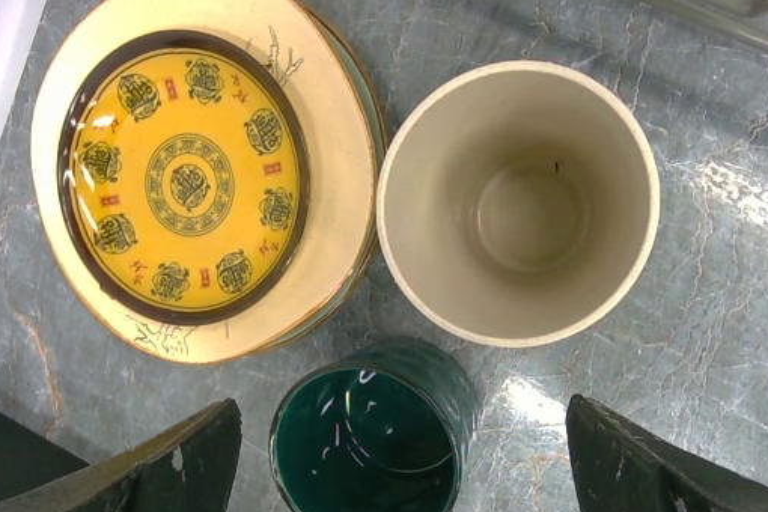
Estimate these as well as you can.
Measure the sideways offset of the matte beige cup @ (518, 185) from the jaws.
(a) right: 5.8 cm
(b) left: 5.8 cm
a

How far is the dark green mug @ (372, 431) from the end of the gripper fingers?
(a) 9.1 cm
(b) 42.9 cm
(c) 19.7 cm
c

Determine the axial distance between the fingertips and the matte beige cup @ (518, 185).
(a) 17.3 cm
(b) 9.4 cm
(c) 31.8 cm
a

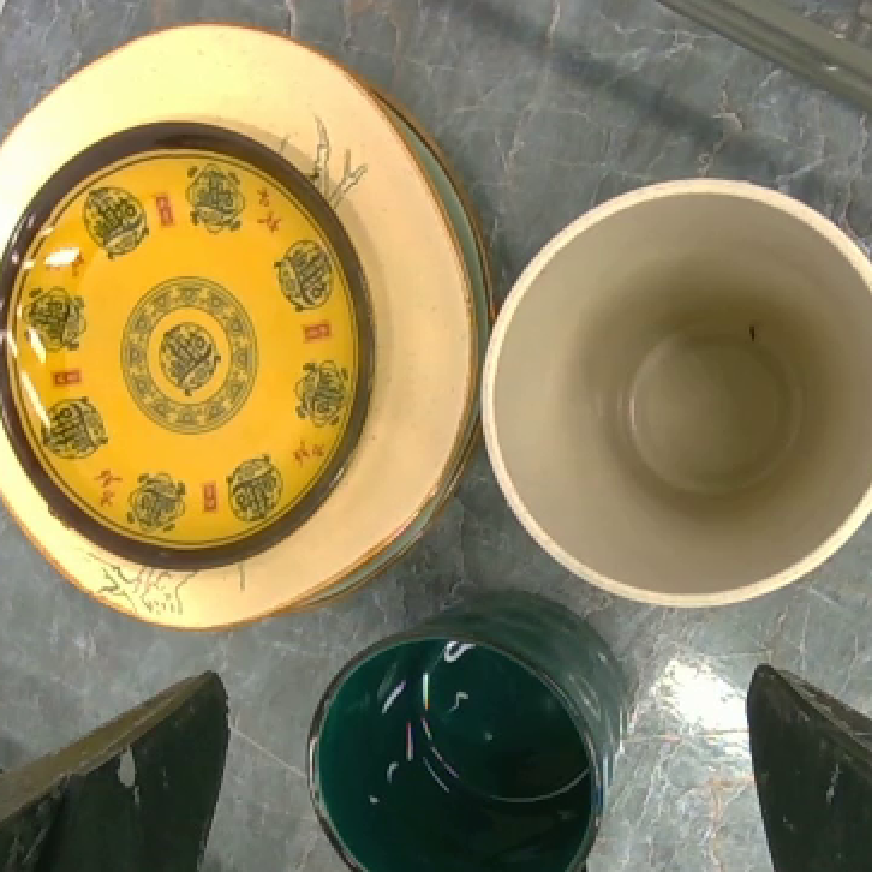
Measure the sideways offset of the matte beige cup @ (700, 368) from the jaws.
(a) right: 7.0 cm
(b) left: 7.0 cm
a

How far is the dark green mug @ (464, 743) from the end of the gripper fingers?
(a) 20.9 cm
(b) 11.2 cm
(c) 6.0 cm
a

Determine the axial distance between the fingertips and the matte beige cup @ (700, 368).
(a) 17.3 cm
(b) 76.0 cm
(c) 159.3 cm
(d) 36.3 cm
a

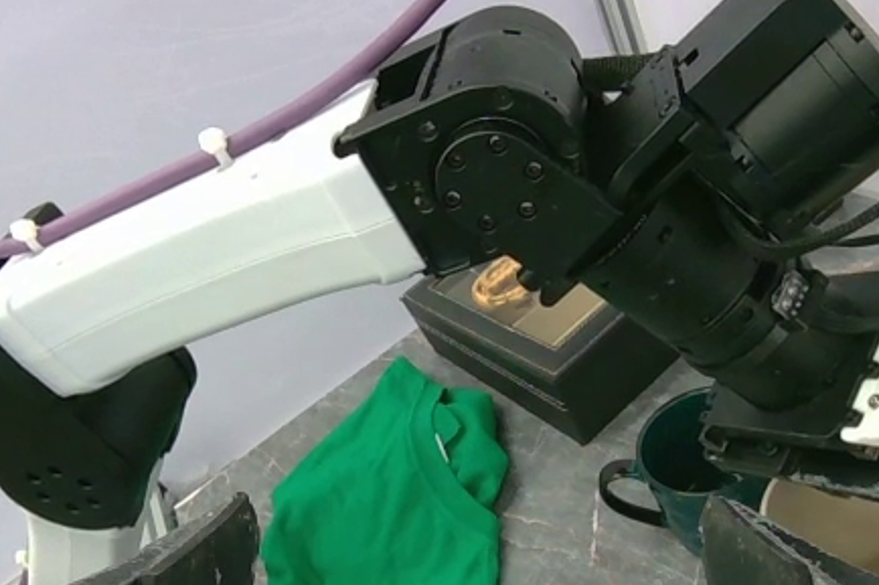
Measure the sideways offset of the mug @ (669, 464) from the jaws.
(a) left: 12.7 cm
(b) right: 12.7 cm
b

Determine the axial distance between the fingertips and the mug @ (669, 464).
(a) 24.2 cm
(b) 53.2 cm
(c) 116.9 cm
a

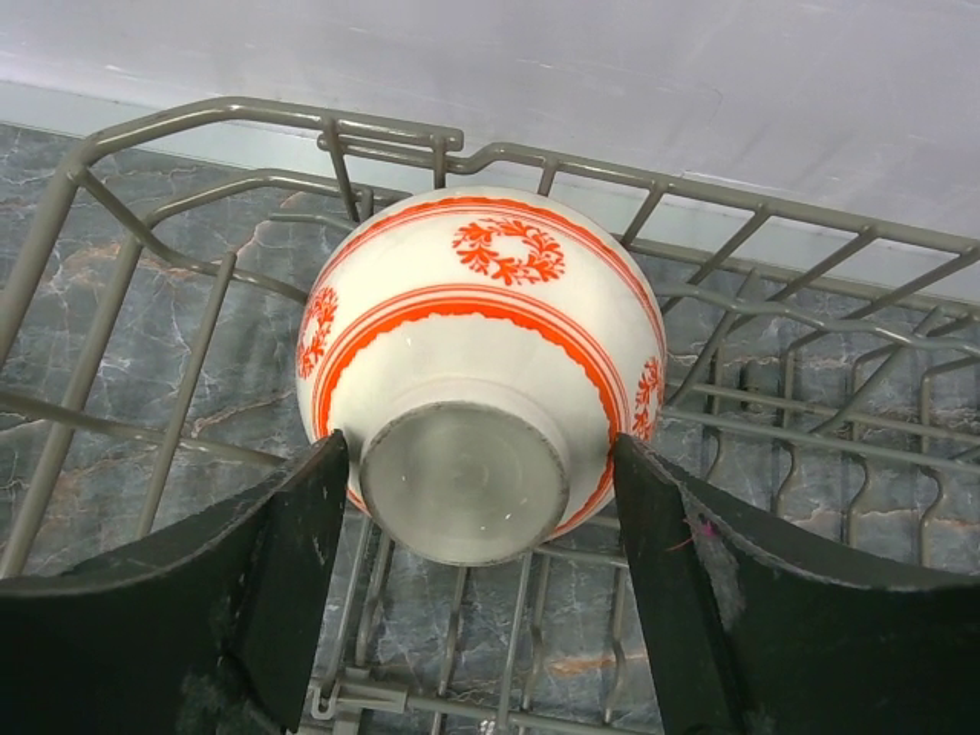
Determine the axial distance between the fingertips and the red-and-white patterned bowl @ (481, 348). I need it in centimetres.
0.8 cm

